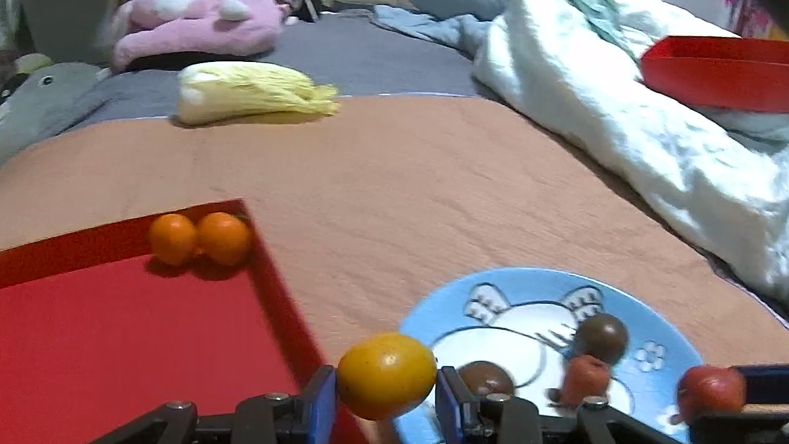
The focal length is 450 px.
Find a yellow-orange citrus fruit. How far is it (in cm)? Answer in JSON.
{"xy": [387, 376], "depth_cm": 14.1}
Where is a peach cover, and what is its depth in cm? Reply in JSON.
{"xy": [418, 185], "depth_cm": 42.5}
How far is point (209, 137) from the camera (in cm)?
48.0
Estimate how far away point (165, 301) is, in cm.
27.9
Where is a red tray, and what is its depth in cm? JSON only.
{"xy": [91, 352], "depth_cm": 23.4}
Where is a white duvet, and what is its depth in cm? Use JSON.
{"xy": [686, 155], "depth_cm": 40.7}
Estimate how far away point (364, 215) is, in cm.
37.7
